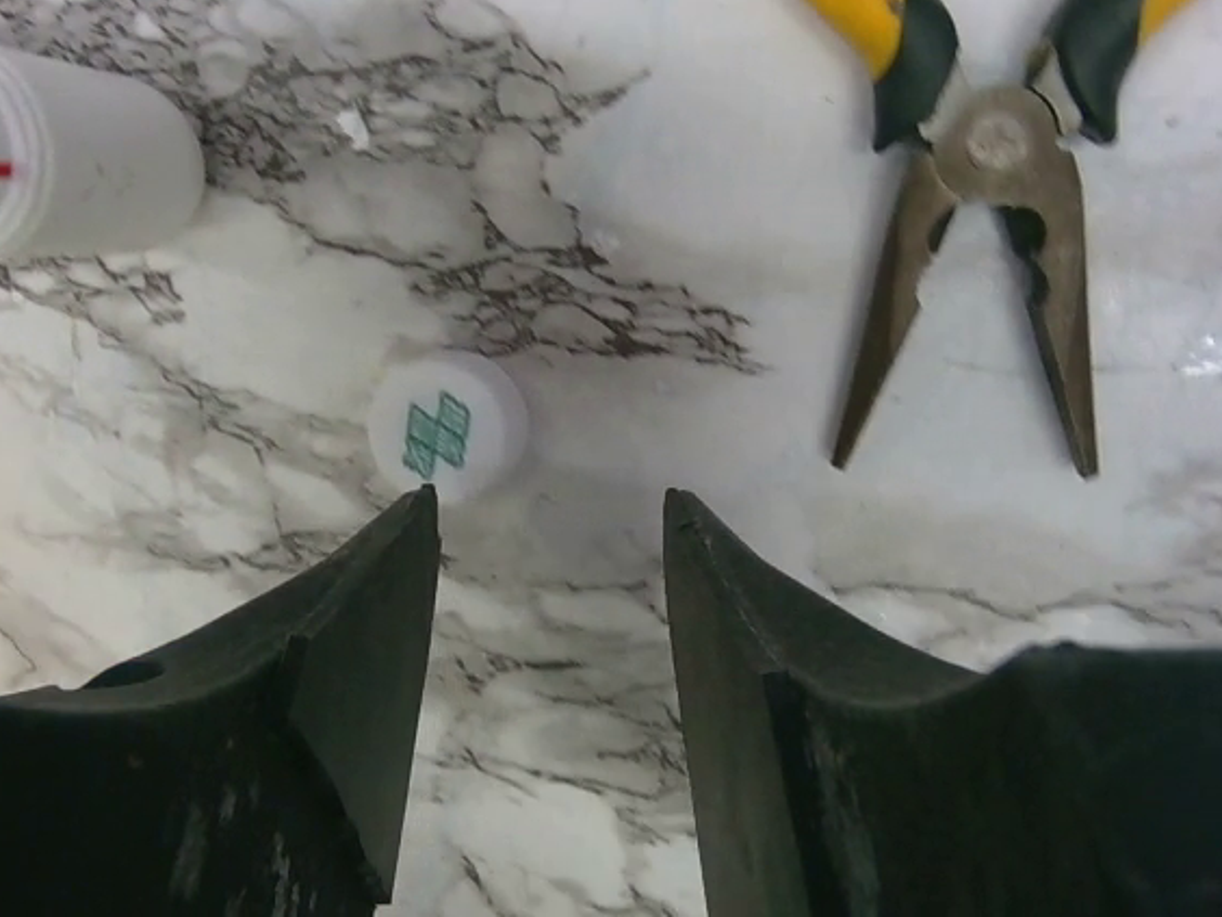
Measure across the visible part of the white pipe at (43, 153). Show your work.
Actual size ~ 3.2 cm
Edges: (43, 57), (43, 256)
Size in pixels = 256 - 57 = 199 px
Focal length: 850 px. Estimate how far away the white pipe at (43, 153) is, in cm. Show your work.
Distance = focal length * actual size / size in pixels = 850 * 3.2 / 199 = 13.7 cm
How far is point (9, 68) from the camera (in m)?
0.127
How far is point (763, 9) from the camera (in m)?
0.149
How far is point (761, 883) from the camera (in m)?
0.072
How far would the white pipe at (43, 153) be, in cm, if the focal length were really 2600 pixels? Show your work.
Distance = focal length * actual size / size in pixels = 2600 * 3.2 / 199 = 41.8 cm
